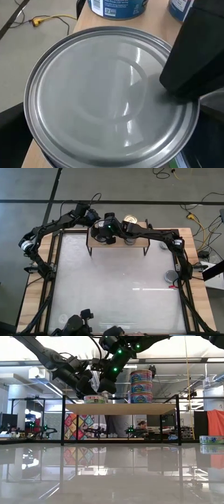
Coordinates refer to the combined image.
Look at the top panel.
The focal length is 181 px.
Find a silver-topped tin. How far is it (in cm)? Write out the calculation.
Location: (107, 100)
Opposite edges: (24, 99), (175, 99)
Size in pixels = 175 - 24 = 151 px
True size ≈ 6.9 cm
Depth = focal length * true size / size in pixels = 181 * 6.9 / 151 = 8.3 cm
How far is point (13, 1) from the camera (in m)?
1.954
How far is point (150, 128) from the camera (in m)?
0.075
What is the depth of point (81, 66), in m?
0.094
